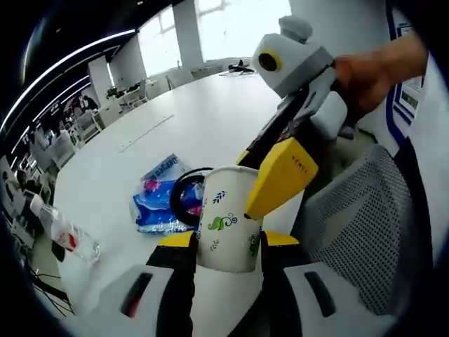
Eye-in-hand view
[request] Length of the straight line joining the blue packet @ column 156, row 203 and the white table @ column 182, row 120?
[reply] 39.8 cm
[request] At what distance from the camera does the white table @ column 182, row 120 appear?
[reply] 53.7 cm
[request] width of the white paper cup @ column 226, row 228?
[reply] 4.7 cm
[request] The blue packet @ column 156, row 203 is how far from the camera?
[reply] 22.9 cm
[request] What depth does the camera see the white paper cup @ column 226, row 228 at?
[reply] 9.4 cm
